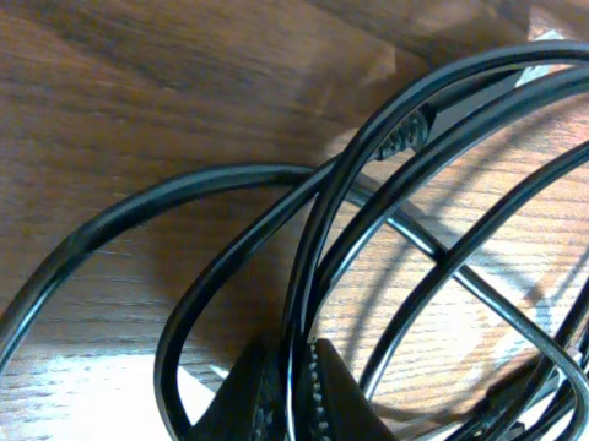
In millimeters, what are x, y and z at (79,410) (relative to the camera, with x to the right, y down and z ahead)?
(-47, 41, 85)

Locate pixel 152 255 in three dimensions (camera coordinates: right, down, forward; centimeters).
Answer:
(-2.7, 0.7, 7.6)

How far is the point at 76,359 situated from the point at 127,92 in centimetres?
5.4

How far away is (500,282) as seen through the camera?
12.3cm

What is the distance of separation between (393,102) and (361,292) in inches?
1.87

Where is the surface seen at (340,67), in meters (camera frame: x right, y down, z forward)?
(0.009, -0.029, 0.075)

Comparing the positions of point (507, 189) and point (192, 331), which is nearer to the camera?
point (192, 331)

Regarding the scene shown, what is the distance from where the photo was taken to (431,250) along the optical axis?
10.0 cm

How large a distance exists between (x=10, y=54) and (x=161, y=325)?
55mm

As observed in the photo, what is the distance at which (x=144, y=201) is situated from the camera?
2.75 inches

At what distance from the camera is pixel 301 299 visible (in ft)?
0.28

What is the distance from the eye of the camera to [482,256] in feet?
0.38

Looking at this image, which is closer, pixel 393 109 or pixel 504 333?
pixel 393 109

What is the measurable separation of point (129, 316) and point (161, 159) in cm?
3.4

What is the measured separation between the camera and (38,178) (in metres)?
0.06

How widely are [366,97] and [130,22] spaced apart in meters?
0.04

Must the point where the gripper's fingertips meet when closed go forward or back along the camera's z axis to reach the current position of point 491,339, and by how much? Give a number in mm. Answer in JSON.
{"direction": "forward", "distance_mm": 37}

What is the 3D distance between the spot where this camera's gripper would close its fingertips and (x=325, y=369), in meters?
0.02

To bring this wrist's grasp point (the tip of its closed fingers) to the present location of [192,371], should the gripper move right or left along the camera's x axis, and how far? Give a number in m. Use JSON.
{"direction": "left", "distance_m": 0.022}

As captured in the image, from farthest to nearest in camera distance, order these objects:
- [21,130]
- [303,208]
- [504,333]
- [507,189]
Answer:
[504,333] > [507,189] > [303,208] > [21,130]

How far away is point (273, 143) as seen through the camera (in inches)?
3.01

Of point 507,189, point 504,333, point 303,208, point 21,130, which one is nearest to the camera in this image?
point 21,130

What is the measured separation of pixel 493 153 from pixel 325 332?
0.06m

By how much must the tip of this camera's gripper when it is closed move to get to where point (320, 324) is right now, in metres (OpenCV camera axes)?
(0.008, -0.008, 0.003)

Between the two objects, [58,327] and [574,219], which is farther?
[574,219]

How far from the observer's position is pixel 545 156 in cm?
10.7

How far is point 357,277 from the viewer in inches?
3.86
